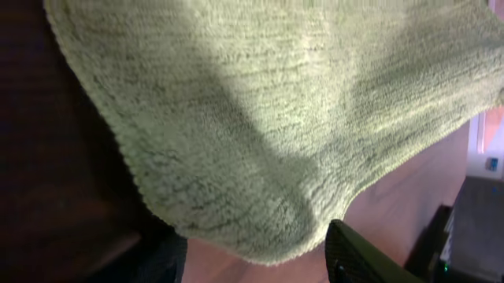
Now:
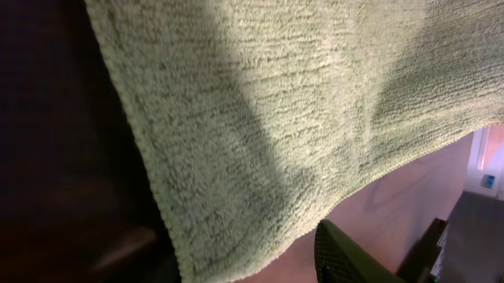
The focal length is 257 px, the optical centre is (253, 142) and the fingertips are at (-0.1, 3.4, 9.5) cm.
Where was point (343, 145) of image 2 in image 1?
[335, 141]
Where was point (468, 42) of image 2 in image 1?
[448, 36]
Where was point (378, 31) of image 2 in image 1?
[359, 32]
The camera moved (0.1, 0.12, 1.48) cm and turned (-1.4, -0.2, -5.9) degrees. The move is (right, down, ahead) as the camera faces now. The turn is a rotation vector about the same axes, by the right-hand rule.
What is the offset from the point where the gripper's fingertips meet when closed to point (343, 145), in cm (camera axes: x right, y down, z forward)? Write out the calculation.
In image 1: (335, 141)
Lens distortion: small
Without the rotation = (335, 141) rotated by (1.4, 0.2, 5.9) degrees = (336, 143)
Shift in x = 336 - 343 = -7 px, too small to triangulate
Estimated depth ≈ 14.6 cm
Right of the camera = (x - centre x) × depth / focal length = (343 - 253) × 14.6 / 257 = 5.1 cm
Down from the camera = (y - centre y) × depth / focal length = (145 - 142) × 14.6 / 257 = 0.2 cm
From the fingertips = (right, down, depth) - fingertips = (5.1, 0.2, 14.6) - (-0.1, 3.4, 9.5) = (5.2, -3.2, 5.1) cm
Would the fingertips close on that exact spot? no
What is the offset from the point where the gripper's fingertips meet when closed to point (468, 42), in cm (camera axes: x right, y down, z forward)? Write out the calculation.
In image 1: (448, 36)
Lens distortion: small
Without the rotation = (448, 36) rotated by (1.4, 0.2, 5.9) degrees = (462, 49)
Shift in y = 49 - 42 = 7 px, too small to triangulate
Estimated depth ≈ 18.8 cm
Right of the camera ≈ 15.9 cm
Down from the camera ≈ -7.4 cm
From the fingertips = (right, down, depth) - fingertips = (15.9, -7.4, 18.8) - (-0.1, 3.4, 9.5) = (16.0, -10.8, 9.3) cm
Would the fingertips close on that exact spot? no
